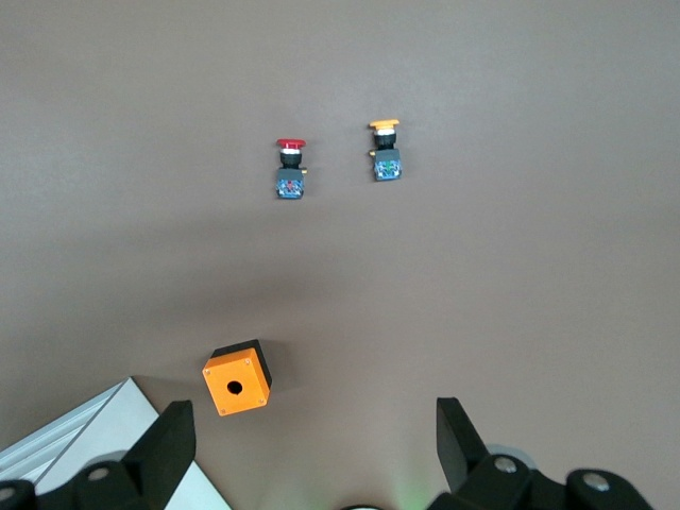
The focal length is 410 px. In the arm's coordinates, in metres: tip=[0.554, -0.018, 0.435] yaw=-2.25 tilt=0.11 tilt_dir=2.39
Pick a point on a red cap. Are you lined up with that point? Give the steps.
Red cap: pixel (287, 142)
Spot straight below the gripper: (333, 230)
Gap right in the picture ~ -0.058 m
Gap up in the picture ~ 0.121 m
Picture right, in the arm's axes = (cos(yaw), sin(yaw)) = (cos(-2.25), sin(-2.25)) = (-0.628, -0.778)
Picture up, in the arm's axes = (-sin(yaw), cos(yaw)) = (0.778, -0.628)
Move = gap right * picture right + gap up * picture up = -0.058 * (-0.628, -0.778) + 0.121 * (0.778, -0.628) = (0.131, -0.031) m
Goal = tip + move = (0.554, -0.018) + (0.131, -0.031) = (0.685, -0.049) m
Distance to move = sqrt(0.131**2 + (-0.031)**2) = 0.135 m
Lined up (within 0.02 m)? 0.135 >= 0.02, so no
